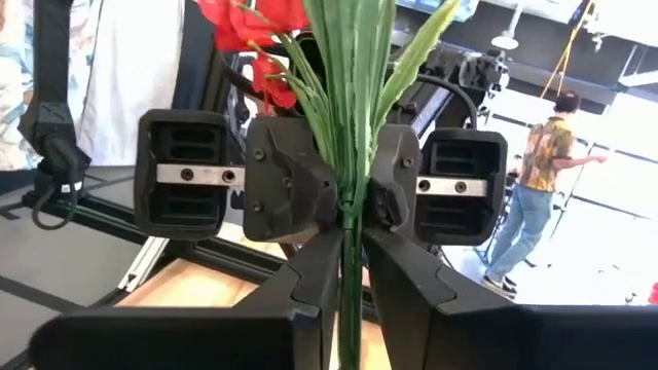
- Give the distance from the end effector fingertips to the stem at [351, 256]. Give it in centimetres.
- around 0.7 cm
